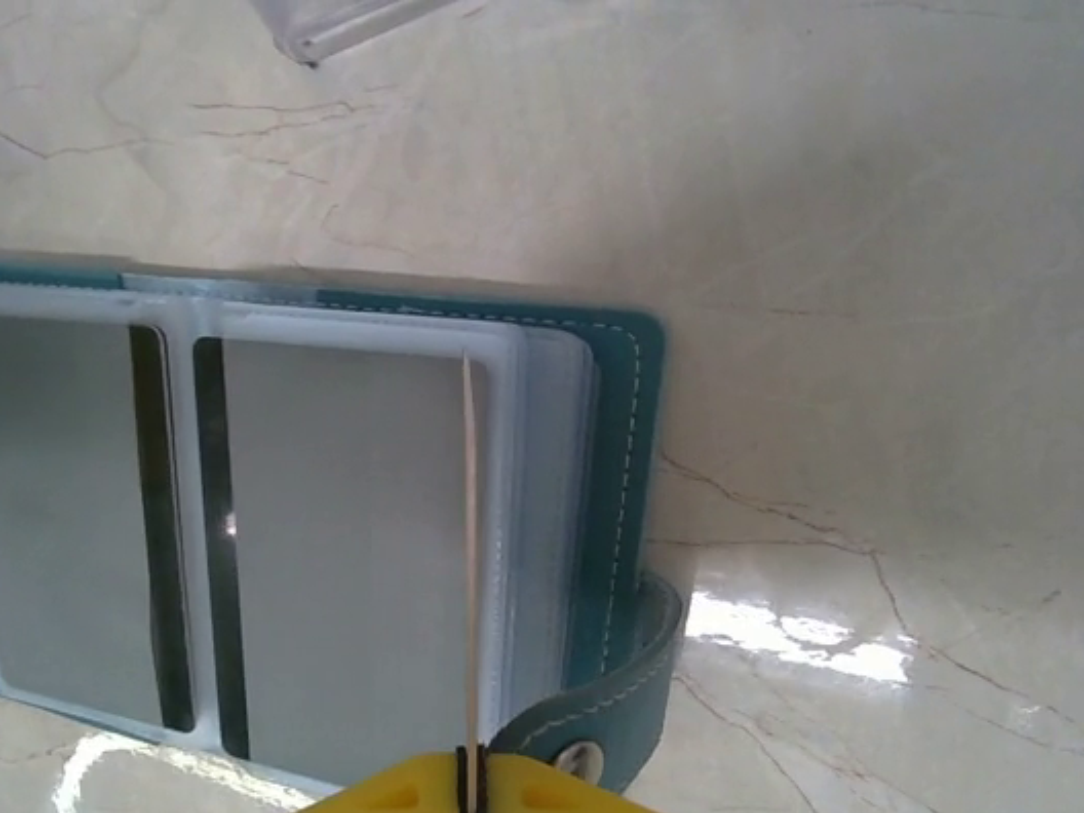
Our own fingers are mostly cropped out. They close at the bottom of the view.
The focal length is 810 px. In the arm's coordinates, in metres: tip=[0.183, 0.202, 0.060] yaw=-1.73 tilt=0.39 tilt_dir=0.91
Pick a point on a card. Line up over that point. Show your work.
Card: pixel (471, 532)
Going straight down, the gripper lands at: (565, 636)
Offset right in the image ~ -0.016 m
Offset up in the image ~ 0.017 m
Image right, in the arm's axes = (cos(yaw), sin(yaw)) = (cos(-1.73), sin(-1.73)) = (-0.159, -0.987)
Image up, in the arm's axes = (-sin(yaw), cos(yaw)) = (0.987, -0.159)
Move = offset right * image right + offset up * image up = -0.016 * (-0.159, -0.987) + 0.017 * (0.987, -0.159) = (0.019, 0.013) m
Target = tip + move = (0.183, 0.202) + (0.019, 0.013) = (0.202, 0.215) m
Length of the move = sqrt(0.019**2 + 0.013**2) = 0.023 m
Lined up to begin with (within 0.02 m)? 0.023 >= 0.02, so no
